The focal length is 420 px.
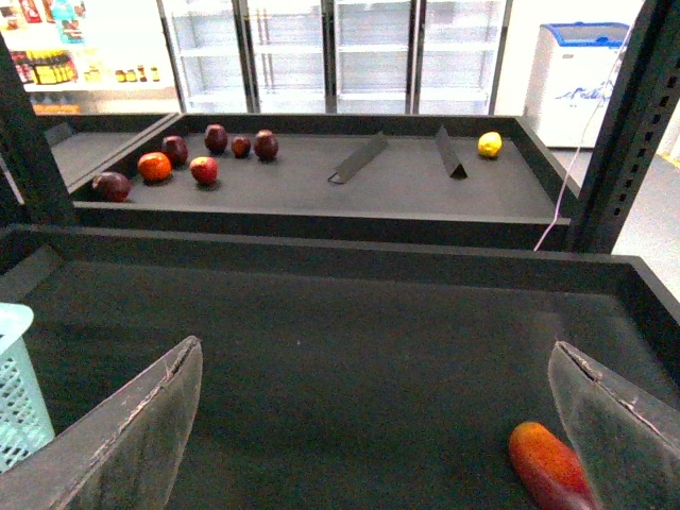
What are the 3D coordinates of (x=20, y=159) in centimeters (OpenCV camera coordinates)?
(-59.7, -18.8, 78.3)

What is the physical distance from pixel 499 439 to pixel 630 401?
48.1cm

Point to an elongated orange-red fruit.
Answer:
(546,466)

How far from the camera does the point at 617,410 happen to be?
0.254 feet

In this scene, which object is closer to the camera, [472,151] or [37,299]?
[37,299]

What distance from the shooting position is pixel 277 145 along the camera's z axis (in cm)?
124.6

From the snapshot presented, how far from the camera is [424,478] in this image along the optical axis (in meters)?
0.466

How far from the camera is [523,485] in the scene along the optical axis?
1.472ft

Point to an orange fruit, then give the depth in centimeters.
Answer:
(155, 168), 111.1 centimeters

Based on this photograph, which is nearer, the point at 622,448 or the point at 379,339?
the point at 622,448

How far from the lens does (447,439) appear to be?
50.5cm

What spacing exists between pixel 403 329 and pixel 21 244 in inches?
29.82

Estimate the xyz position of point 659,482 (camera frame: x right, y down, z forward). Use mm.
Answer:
(53, 37, 69)

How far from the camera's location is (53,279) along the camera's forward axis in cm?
80.6

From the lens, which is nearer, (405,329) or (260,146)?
(405,329)

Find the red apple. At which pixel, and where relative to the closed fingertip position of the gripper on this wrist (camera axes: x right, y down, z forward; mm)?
[203,170], offset (-358, -252, 979)

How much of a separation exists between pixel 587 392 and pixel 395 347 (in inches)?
21.93

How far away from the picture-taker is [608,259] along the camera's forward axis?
69.8 cm

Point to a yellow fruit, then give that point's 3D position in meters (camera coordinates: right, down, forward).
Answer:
(489, 143), at (0.426, -0.332, 1.205)

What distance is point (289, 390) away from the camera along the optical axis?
22.45 inches
